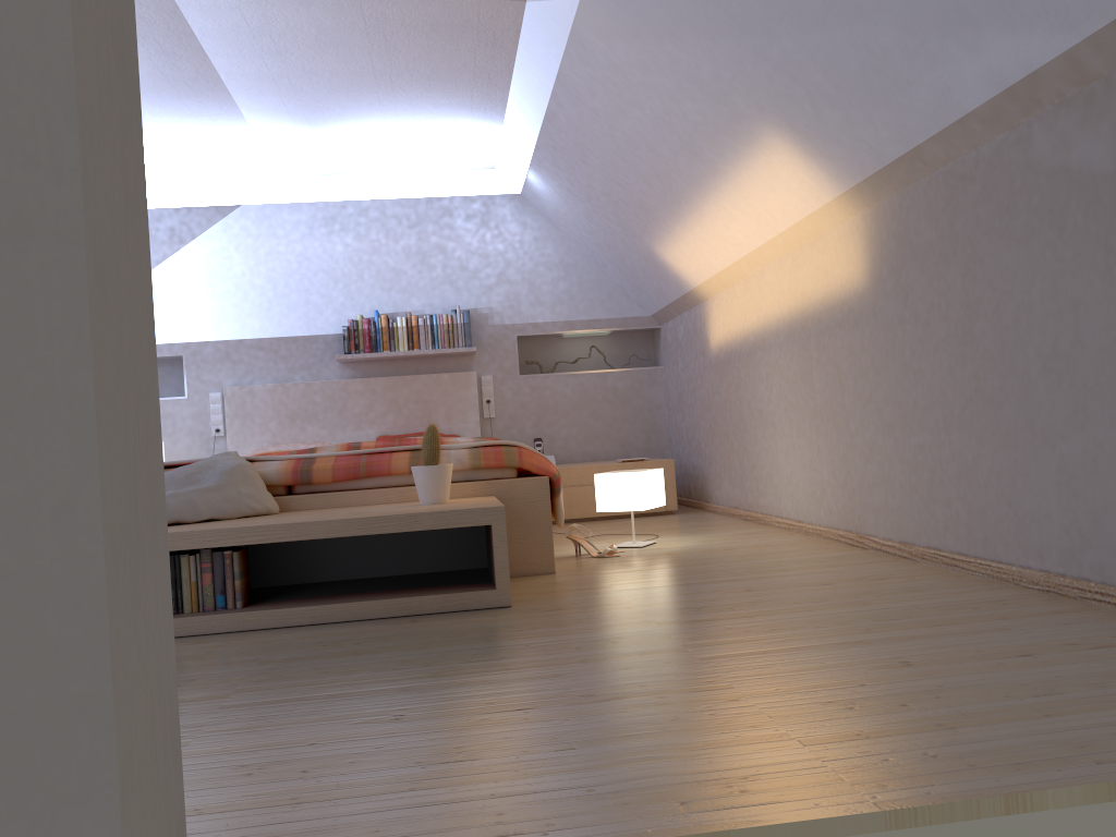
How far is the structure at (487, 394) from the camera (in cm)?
658.9
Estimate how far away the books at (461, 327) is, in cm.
647.6
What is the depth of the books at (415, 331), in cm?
643.5
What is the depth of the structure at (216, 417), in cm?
637.4
